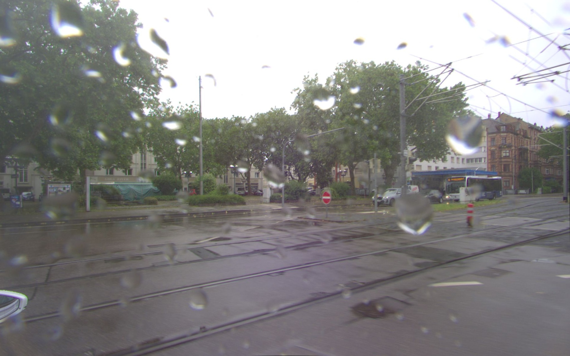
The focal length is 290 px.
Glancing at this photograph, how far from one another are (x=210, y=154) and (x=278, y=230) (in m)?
47.1

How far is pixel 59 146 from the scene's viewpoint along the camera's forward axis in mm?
28282

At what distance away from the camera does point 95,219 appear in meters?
16.9

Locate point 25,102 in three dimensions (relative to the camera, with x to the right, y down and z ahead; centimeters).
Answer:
(-1634, -487, 1829)

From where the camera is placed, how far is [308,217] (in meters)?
14.4

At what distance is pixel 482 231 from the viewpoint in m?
9.86

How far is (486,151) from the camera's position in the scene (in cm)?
7856

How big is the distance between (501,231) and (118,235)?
501 inches

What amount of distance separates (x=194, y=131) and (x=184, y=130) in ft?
8.40

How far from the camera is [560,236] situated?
8514 millimetres

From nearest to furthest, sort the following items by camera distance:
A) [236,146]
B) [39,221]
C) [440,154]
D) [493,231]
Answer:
[493,231]
[39,221]
[440,154]
[236,146]

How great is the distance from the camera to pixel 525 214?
16.4 m

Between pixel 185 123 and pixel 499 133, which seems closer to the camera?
pixel 185 123

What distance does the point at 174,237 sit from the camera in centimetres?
888

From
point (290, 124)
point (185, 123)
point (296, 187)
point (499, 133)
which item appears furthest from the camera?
point (499, 133)

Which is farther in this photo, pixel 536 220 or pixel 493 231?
pixel 536 220

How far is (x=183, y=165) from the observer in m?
57.8

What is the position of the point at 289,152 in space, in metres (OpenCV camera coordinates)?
(0.93, -7.31, 72.00)

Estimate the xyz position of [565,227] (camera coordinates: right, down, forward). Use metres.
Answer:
(10.40, 1.57, 10.82)

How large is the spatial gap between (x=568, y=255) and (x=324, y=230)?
621 cm

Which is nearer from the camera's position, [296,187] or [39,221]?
[39,221]

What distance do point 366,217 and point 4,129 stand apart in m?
31.4

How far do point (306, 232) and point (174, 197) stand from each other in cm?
3357
